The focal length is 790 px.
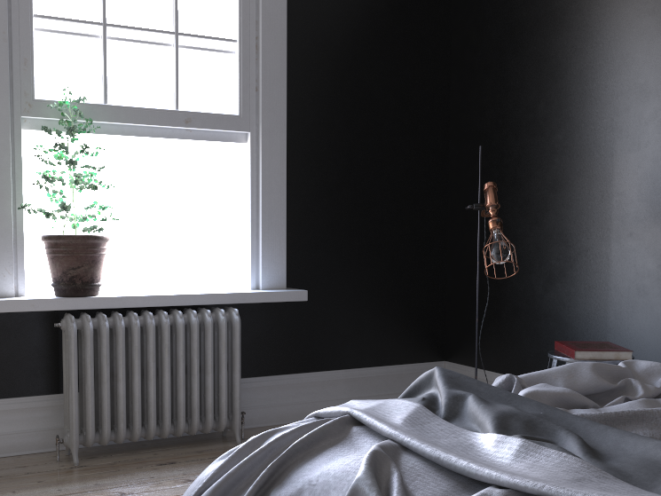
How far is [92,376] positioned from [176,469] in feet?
2.25

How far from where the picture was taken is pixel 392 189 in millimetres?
5620

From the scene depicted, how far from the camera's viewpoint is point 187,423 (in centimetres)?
459

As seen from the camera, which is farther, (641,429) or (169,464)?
(169,464)

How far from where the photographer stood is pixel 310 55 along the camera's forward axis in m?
5.29

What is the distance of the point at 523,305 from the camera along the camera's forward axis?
5.16 m

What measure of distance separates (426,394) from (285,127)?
112 inches

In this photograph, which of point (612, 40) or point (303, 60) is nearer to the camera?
point (612, 40)

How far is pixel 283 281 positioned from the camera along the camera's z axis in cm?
506

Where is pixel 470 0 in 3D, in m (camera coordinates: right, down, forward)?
(0.98, -1.72, 5.66)

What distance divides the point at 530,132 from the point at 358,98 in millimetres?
1169

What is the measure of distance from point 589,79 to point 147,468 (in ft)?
11.0

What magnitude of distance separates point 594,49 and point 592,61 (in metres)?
0.07

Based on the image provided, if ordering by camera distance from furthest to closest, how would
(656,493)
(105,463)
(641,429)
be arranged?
(105,463) > (641,429) > (656,493)

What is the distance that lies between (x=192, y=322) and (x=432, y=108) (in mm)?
2448

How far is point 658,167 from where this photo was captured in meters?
4.29

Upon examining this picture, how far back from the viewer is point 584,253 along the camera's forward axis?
186 inches

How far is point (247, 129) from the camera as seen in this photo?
4954mm

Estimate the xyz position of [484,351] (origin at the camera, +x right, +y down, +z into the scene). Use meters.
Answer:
(1.08, 0.73, 5.49)

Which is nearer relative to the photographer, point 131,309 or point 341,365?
point 131,309

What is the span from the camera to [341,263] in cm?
542

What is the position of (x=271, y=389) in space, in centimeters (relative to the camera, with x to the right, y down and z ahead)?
(-39, 93, 516)

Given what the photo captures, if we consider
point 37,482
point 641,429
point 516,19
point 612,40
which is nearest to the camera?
point 641,429
